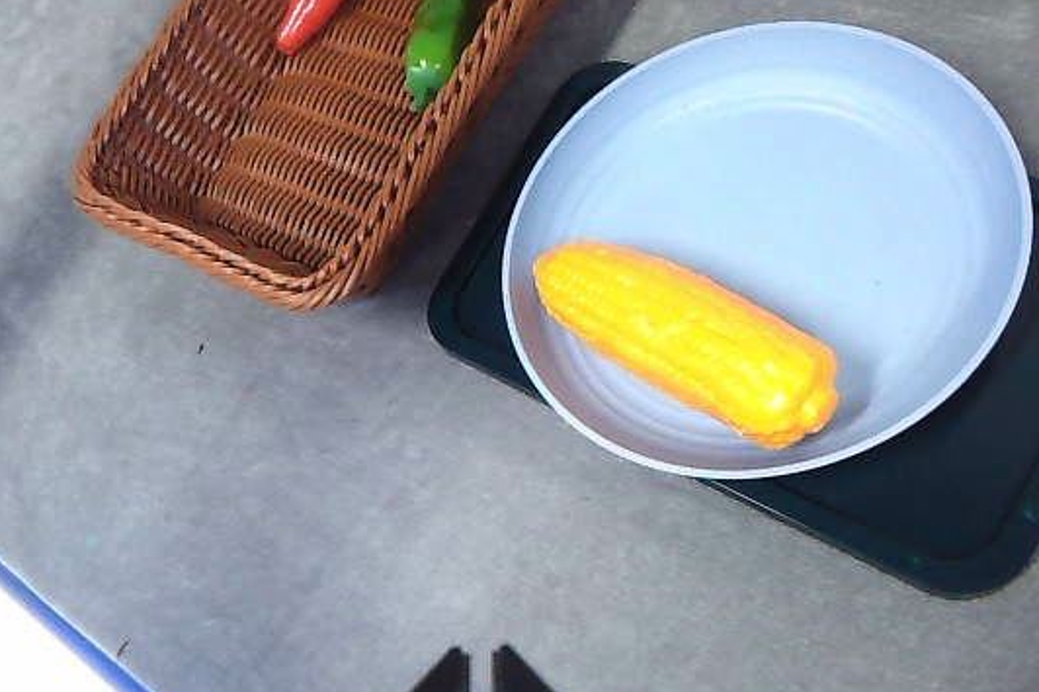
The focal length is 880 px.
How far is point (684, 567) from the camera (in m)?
0.345
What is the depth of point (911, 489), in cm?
32.1
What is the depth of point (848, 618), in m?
0.319
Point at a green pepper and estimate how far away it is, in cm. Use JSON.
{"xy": [438, 38], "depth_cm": 41.8}
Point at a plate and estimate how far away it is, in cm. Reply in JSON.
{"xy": [852, 171], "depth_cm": 36.4}
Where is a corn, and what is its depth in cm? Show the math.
Location: (686, 341)
Endpoints: (543, 256), (830, 415)
Size in the image = √((830 - 543)² + (415 - 256)²) = 328 px
Physical size ≈ 13.0 cm
Depth = focal length · physical size / size in the image = 880 · 13.0 / 328 = 34.9 cm
